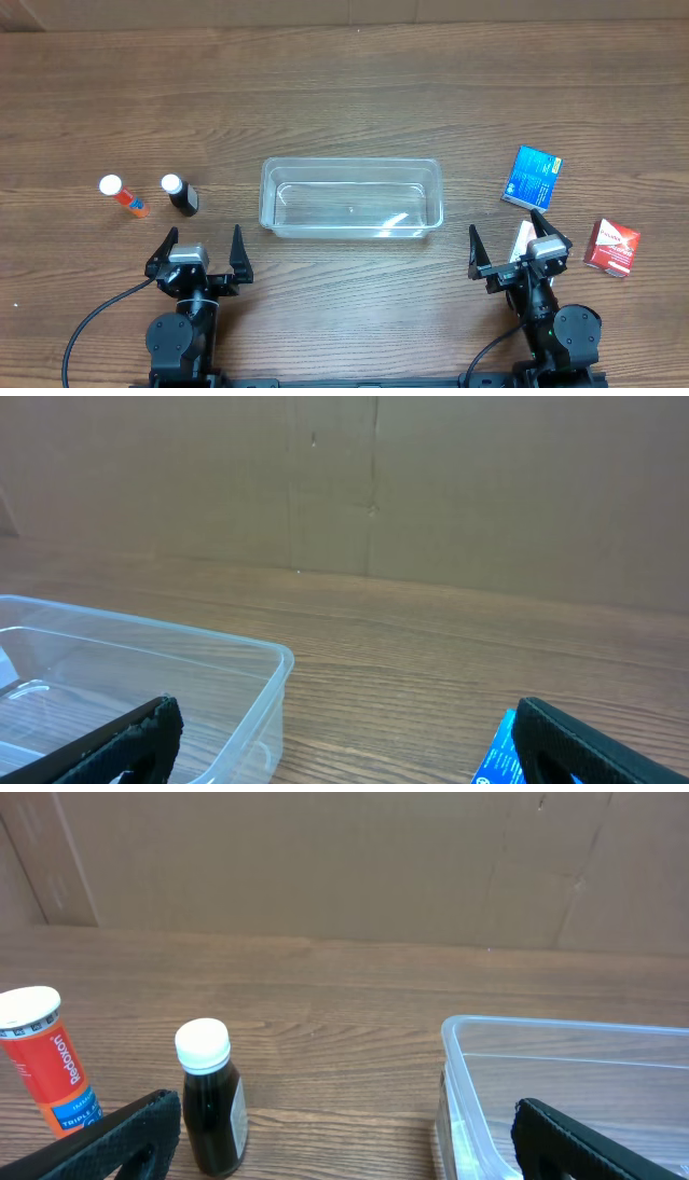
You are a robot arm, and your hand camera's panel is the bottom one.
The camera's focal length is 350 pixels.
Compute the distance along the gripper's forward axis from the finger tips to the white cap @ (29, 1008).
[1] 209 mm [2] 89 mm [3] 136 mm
2
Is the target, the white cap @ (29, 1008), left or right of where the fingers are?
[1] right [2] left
2
